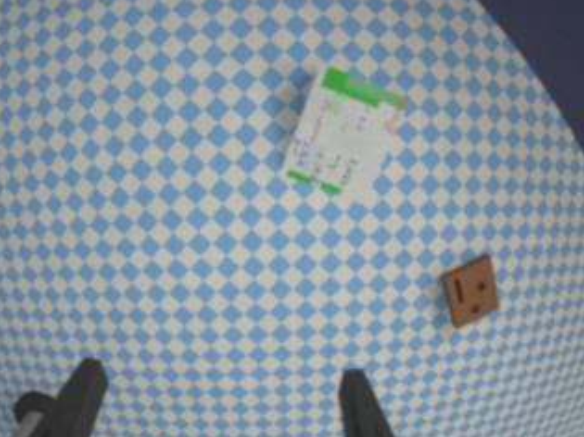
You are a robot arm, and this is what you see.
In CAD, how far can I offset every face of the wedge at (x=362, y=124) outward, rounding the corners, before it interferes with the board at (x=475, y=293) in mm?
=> 115 millimetres
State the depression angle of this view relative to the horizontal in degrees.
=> 77 degrees
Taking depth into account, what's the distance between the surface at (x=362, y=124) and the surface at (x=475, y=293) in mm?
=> 213 millimetres
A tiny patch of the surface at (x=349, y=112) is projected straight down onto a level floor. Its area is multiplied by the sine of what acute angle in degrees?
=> 77 degrees
